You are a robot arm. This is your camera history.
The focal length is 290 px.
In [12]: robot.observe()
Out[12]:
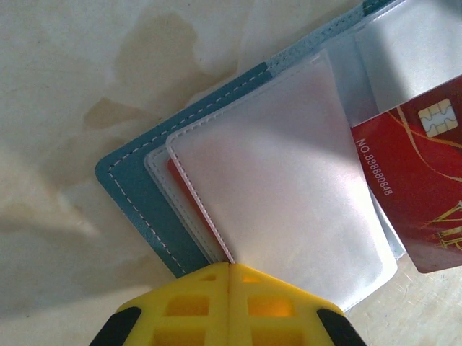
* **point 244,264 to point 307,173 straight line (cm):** 3.7
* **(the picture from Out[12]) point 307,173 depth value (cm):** 9.4
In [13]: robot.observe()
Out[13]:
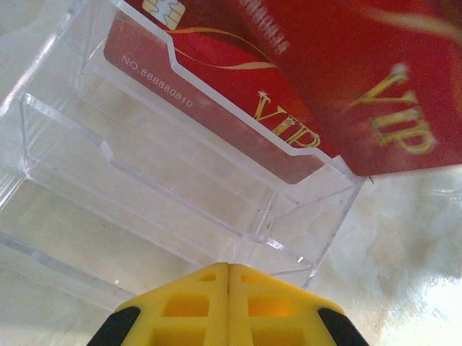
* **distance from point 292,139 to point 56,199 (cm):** 9.5
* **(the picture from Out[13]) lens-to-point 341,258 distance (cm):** 16.8
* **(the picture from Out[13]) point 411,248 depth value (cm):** 19.3
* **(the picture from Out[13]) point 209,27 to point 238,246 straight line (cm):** 10.1
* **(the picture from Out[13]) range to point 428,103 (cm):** 7.0
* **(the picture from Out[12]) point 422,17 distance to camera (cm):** 10.1
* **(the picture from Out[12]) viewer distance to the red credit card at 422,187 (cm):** 10.0
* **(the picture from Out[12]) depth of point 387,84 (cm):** 10.2
